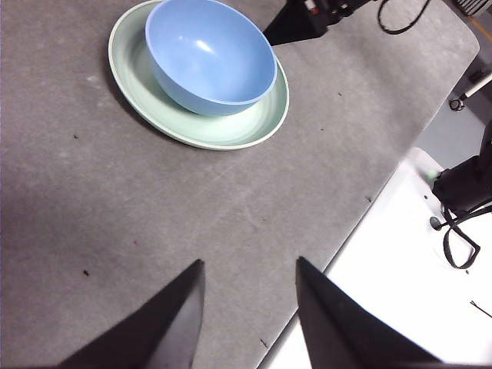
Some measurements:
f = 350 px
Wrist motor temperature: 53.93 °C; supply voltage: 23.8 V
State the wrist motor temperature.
53.93 °C

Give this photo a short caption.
Blue bowl on a pale green plate

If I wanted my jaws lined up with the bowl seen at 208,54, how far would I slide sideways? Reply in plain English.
Best guess: 5.1 centimetres to the left.

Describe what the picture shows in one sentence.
A blue bowl sits on a pale green plate on a grey-brown surface, with dark gripper fingers at the bottom edge and black equipment at the top and right.

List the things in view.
blue bowl, pale green plate, grey-brown surface, black gripper fingers, black equipment, white surface

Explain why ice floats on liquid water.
Ice floats because it is less dense than liquid water.

